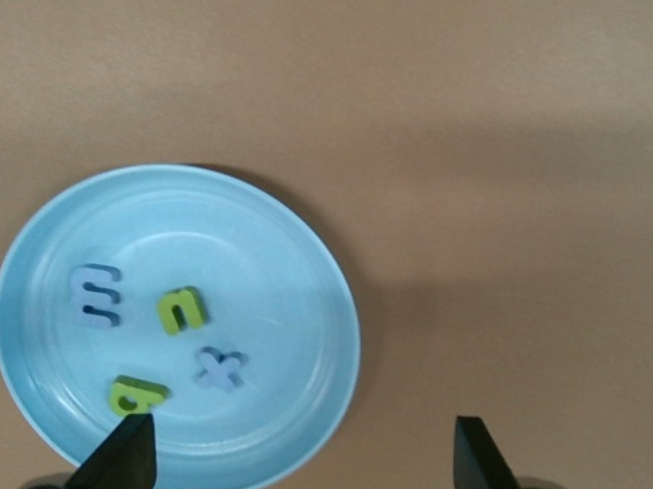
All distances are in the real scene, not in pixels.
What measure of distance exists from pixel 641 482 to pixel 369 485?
18.3 cm

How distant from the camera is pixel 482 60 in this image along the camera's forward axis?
27.2 cm

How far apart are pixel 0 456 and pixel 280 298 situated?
0.214 metres

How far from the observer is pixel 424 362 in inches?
12.42

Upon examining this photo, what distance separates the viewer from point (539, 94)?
27.6 centimetres

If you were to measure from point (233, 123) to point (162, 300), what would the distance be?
10.5cm

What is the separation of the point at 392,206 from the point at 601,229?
0.122m

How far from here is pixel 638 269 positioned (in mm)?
301

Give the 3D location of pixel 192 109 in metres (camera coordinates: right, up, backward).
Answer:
(-0.071, 0.072, -0.279)

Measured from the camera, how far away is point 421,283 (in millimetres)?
303

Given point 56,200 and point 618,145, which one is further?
point 618,145

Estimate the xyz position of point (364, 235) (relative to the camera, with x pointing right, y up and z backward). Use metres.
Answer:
(0.021, 0.005, -0.295)

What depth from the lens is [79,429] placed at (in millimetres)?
310

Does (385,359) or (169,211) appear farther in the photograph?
(385,359)

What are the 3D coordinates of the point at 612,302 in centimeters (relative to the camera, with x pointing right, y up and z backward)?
(17.1, -3.5, -30.6)

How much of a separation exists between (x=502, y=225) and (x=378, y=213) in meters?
0.071

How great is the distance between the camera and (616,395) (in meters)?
0.323

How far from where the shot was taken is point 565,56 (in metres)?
0.271

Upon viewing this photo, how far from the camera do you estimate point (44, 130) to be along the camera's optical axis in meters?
0.282

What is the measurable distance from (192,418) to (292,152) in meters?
0.173

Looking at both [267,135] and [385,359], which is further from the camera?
[385,359]
